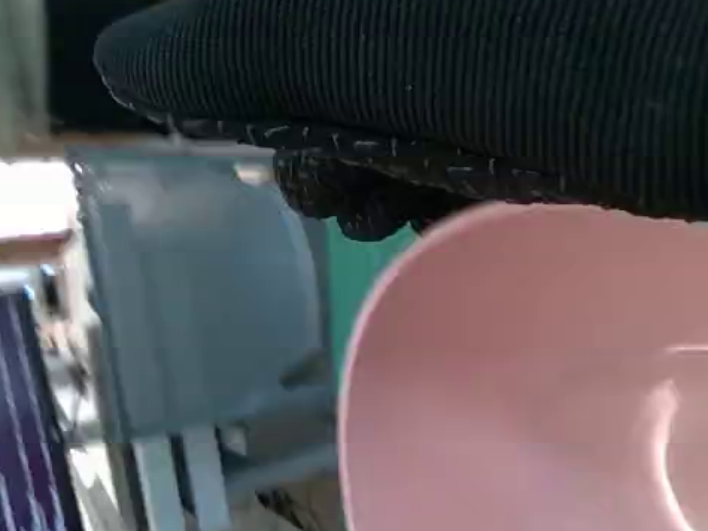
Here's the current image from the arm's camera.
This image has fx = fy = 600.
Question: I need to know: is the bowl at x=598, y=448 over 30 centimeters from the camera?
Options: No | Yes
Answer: No

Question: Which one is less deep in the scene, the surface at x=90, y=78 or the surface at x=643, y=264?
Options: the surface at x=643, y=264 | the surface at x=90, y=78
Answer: the surface at x=643, y=264

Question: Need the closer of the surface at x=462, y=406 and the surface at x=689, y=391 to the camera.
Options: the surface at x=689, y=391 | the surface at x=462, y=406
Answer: the surface at x=689, y=391

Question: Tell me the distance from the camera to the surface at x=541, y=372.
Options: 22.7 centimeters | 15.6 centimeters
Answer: 15.6 centimeters

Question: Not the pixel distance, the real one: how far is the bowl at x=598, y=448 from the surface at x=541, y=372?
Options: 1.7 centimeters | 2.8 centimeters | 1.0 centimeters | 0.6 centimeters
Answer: 2.8 centimeters

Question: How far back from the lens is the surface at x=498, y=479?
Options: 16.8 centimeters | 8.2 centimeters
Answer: 16.8 centimeters

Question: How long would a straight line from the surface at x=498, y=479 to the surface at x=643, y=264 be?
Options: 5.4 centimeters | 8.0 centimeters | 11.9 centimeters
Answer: 8.0 centimeters

